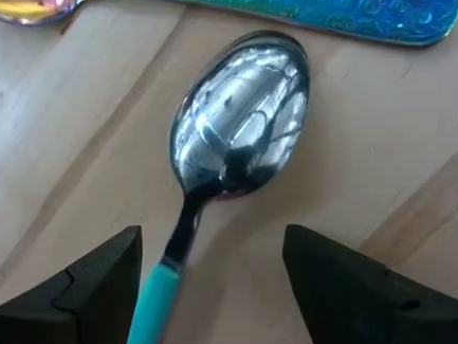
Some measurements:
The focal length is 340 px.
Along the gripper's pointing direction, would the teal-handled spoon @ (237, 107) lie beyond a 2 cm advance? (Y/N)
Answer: N
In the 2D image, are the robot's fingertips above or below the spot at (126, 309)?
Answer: above
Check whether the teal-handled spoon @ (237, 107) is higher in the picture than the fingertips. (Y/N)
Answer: Y
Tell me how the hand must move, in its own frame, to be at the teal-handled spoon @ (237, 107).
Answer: 0.6 cm to the right, then 4.0 cm up, then 0.9 cm forward
